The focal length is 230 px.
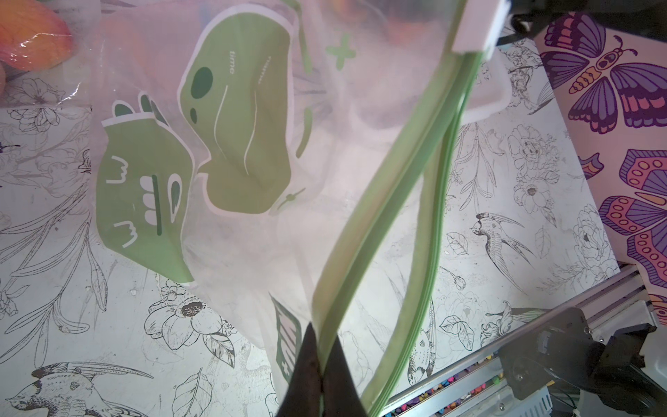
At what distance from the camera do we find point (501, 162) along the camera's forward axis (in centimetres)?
45.0

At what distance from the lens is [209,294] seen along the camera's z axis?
28.3cm

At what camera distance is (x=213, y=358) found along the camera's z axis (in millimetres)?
277

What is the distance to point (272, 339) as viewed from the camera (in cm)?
29.0

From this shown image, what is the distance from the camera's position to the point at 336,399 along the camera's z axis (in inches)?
2.41

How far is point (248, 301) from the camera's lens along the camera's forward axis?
28.7 centimetres

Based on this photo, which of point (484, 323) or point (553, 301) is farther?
point (553, 301)

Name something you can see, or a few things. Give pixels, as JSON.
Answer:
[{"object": "zip-top bag", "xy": [235, 152]}]

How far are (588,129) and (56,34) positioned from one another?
0.893 meters

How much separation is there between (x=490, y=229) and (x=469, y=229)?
46mm

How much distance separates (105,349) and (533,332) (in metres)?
0.612

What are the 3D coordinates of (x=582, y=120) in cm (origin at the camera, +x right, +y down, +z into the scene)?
(56.0, -16.9, 50.2)

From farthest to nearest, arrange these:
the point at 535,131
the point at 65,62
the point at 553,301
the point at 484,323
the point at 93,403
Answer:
the point at 535,131
the point at 553,301
the point at 484,323
the point at 65,62
the point at 93,403

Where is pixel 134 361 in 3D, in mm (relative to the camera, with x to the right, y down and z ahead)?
(-207, 163, 257)

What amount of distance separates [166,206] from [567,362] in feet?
1.970

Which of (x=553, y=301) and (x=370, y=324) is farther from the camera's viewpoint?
(x=553, y=301)

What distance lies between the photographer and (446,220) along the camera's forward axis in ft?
1.293

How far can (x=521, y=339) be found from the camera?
0.388 m
